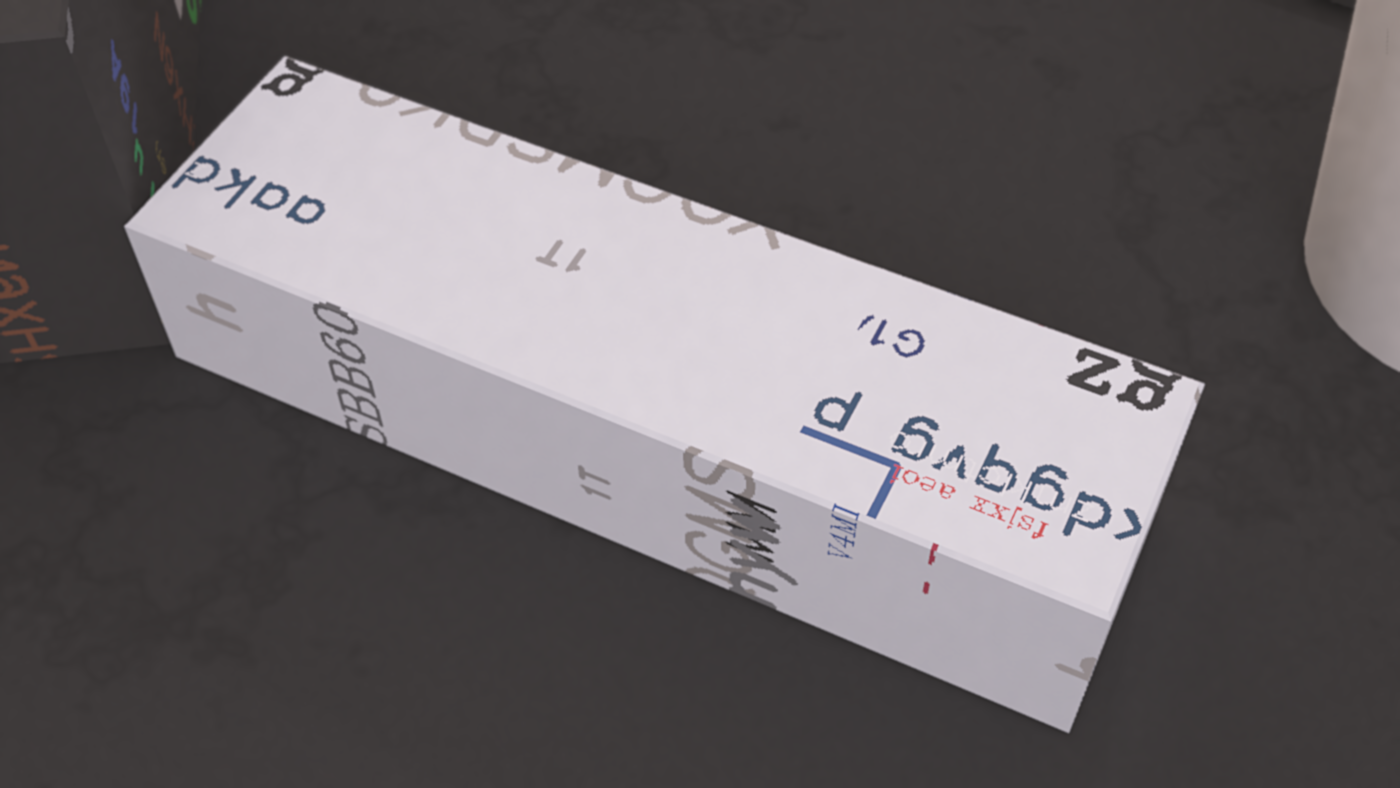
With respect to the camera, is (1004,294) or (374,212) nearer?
(374,212)

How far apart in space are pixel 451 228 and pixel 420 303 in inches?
0.67

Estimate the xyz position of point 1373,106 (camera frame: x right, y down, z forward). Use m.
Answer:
(0.113, -0.048, 0.287)

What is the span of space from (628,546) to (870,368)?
2.16 inches

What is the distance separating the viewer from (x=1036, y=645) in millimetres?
259

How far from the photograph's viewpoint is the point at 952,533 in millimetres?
253

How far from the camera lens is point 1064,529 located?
25.3 cm

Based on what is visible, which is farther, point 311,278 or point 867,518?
point 311,278

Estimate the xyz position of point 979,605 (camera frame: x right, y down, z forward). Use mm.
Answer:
(42, 32, 258)

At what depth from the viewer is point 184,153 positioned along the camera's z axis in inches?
13.55

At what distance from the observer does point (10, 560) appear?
29.5 cm

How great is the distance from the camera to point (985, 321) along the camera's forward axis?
27.8 centimetres

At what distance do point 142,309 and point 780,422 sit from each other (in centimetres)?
12.7

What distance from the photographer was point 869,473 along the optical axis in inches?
10.22

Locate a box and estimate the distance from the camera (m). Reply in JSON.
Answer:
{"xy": [674, 379], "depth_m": 0.271}

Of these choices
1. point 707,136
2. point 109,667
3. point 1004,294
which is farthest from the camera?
point 707,136

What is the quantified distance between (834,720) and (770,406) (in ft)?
0.17

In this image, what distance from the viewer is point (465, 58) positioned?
0.37 m
